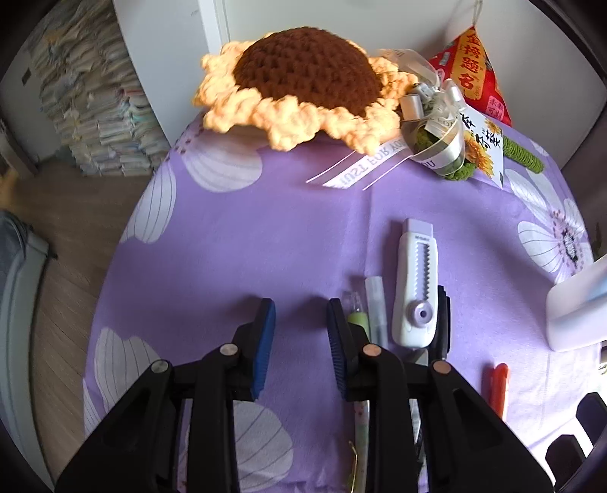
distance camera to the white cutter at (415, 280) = 11.9 cm.
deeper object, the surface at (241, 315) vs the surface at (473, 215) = The surface at (473, 215).
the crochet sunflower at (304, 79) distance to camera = 13.2 cm.
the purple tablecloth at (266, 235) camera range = 14.6 cm.
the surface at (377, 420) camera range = 4.8 cm.
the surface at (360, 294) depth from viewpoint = 13.0 cm.
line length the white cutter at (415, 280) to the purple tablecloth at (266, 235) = 9.5 cm.
